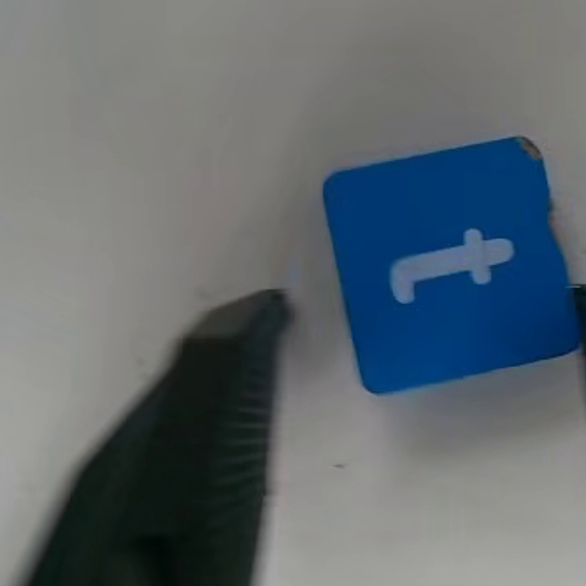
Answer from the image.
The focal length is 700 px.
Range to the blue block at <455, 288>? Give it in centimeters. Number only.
10.0
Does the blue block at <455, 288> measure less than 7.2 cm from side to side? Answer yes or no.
Yes
